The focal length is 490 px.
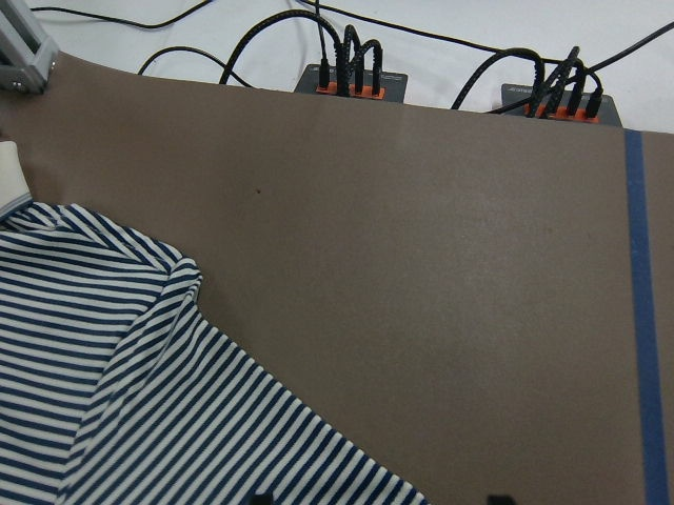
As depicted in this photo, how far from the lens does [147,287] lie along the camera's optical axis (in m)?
0.26

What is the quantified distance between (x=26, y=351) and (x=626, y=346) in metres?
0.31

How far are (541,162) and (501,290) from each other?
0.289 ft

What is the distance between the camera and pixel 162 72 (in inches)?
18.82

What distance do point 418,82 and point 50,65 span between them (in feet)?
0.98

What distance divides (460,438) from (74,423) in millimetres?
187

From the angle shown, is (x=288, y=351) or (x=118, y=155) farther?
(x=118, y=155)

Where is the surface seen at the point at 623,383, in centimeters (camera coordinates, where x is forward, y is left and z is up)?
(23.6, -13.9, -6.5)

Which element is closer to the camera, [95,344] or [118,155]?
[95,344]

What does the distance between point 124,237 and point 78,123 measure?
9.8 cm

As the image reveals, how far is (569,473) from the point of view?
22.0cm

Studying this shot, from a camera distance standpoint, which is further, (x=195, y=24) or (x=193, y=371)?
(x=195, y=24)

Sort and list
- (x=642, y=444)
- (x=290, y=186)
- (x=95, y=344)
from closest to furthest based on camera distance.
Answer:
(x=642, y=444), (x=95, y=344), (x=290, y=186)

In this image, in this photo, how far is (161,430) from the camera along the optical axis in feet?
0.77

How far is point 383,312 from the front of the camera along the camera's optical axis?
0.26 metres

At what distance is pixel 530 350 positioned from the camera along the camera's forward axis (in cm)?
24.5

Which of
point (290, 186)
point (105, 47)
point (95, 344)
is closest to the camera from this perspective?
point (95, 344)

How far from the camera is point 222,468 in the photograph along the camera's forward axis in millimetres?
226

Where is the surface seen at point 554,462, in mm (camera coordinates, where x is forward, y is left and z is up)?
(223, -99, -97)

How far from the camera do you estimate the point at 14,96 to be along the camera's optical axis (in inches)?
12.71

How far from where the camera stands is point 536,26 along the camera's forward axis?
1.574ft

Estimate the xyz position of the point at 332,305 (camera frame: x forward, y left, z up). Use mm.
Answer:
(259, 3, -29)

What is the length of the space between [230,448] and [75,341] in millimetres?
101
